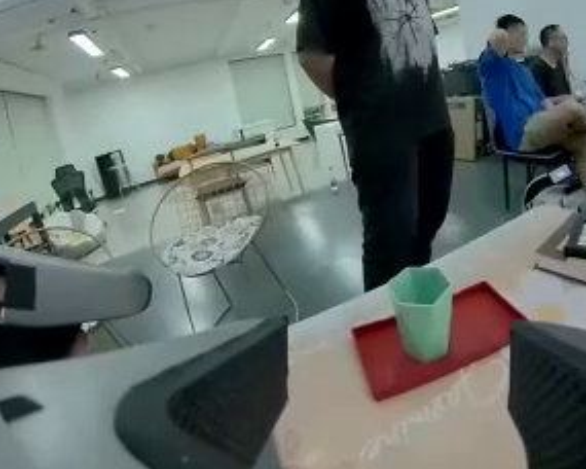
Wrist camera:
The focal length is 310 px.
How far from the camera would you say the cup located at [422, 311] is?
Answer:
About 0.3 meters
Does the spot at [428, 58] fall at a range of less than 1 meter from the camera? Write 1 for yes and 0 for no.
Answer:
1
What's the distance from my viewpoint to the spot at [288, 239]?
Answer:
About 2.3 meters
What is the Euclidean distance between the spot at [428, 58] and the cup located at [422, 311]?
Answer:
About 0.8 meters
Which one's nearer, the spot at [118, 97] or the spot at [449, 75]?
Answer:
The spot at [449, 75]
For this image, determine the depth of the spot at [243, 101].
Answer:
About 5.1 meters
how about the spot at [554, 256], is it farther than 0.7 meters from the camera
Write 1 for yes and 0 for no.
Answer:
0
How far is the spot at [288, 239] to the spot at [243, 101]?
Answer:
About 3.7 meters
